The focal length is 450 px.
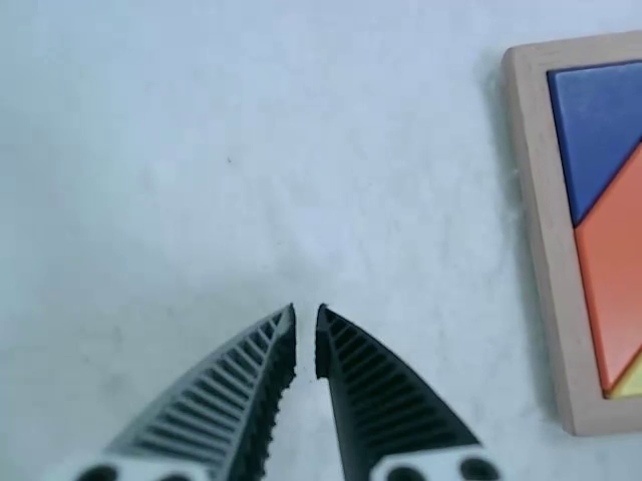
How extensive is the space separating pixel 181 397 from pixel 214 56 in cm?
11.3

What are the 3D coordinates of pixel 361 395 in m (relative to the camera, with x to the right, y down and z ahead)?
(0.008, 0.032, 0.094)

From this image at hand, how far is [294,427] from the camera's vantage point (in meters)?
0.144

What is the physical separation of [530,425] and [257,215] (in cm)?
10.8

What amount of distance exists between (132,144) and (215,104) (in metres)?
0.031

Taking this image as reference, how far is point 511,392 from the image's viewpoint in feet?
0.466

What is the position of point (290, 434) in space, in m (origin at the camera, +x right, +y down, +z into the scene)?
(-0.010, 0.061, 0.144)

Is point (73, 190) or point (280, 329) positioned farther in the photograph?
point (73, 190)

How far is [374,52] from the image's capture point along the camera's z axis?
0.499 ft

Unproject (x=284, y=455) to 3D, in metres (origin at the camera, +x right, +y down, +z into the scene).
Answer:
(-0.011, 0.068, 0.143)

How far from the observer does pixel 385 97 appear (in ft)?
0.494

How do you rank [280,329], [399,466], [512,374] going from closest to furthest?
[399,466] → [280,329] → [512,374]

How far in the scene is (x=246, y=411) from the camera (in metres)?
0.089

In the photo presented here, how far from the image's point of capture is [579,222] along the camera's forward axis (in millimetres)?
135

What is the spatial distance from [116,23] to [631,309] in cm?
18.7

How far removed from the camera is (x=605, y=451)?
140 millimetres

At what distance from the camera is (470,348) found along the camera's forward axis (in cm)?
14.4

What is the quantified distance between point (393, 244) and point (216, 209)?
0.060m

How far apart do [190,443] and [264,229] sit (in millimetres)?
78

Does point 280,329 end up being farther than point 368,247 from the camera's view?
No

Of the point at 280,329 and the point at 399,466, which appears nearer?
the point at 399,466

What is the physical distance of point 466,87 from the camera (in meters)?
0.150

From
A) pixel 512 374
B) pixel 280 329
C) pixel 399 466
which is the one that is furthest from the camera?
pixel 512 374
